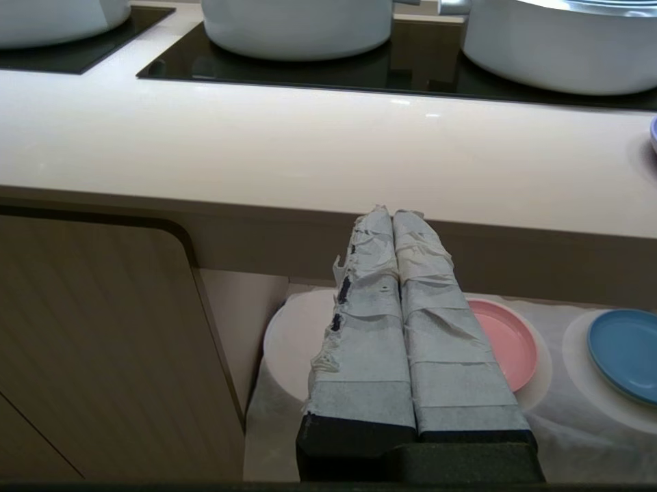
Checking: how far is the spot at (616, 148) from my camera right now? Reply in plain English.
It's 0.482 meters away.

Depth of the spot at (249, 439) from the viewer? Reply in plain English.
Estimated at 0.754 meters.

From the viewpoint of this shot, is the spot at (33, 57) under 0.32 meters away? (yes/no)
no

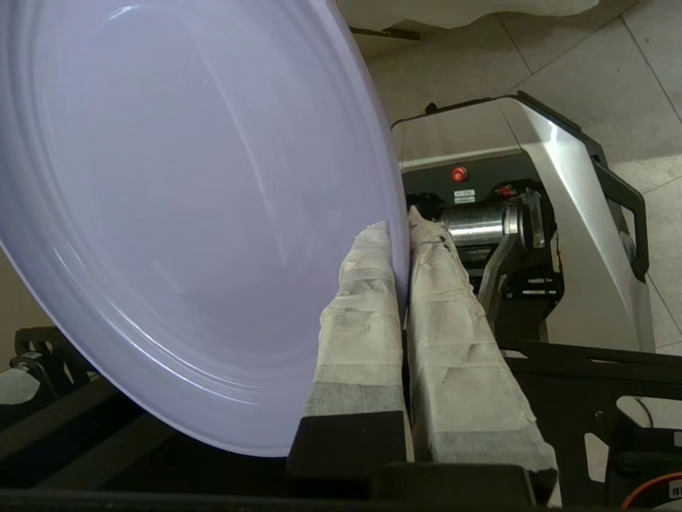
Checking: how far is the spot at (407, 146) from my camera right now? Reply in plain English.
It's 0.896 meters away.

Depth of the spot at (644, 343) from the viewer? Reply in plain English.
Estimated at 0.787 meters.

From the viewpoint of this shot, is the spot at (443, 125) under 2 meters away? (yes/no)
yes

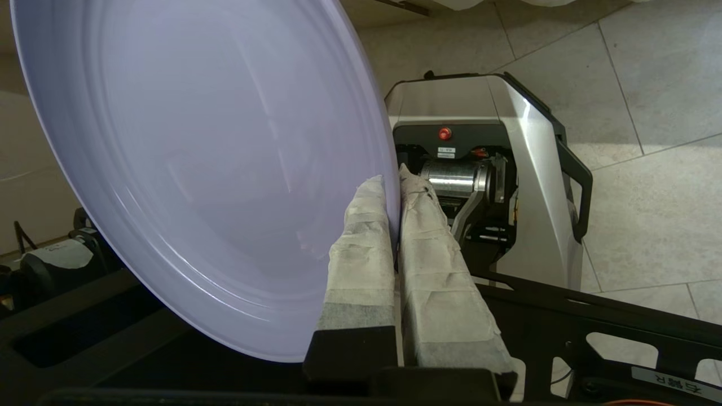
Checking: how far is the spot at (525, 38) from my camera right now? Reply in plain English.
It's 0.902 meters away.

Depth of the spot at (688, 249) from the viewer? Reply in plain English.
Estimated at 0.863 meters.

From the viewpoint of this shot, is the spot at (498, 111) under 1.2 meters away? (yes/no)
yes

